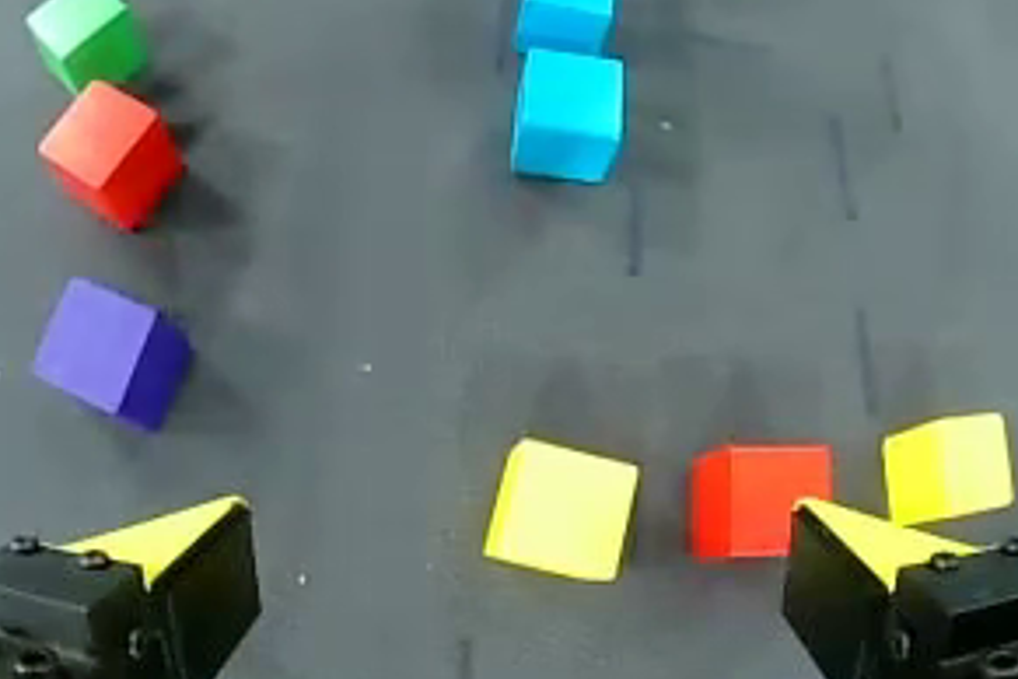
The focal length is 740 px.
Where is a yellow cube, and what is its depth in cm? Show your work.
Pixel: (568, 502)
Edge pixels: (497, 495), (626, 527)
Apparent size = sqrt((626 - 497)^2 + (527 - 495)^2) = 133 px
Real size: about 3.3 cm
Distance = focal length * real size / apparent size = 740 * 3.3 / 133 = 18.4 cm
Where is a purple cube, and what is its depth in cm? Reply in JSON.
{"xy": [117, 355], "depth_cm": 16.6}
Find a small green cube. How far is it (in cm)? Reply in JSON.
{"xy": [85, 29], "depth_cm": 20.2}
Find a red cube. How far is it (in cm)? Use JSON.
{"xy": [110, 145], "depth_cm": 18.8}
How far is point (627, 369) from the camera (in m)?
0.220
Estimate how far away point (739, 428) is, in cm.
21.8
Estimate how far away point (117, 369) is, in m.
0.165
